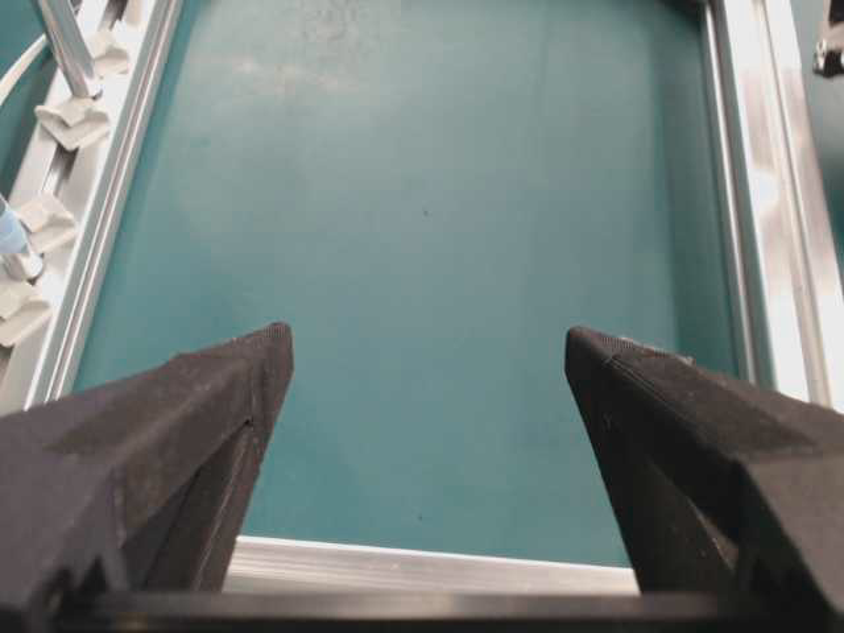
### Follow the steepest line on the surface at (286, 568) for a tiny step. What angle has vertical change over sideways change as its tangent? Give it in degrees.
approximately 11 deg

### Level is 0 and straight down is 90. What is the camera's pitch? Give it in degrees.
approximately 62 deg

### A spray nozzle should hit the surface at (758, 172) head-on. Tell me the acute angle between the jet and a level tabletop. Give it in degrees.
approximately 87 deg

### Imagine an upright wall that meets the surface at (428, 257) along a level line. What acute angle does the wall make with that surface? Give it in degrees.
approximately 90 deg

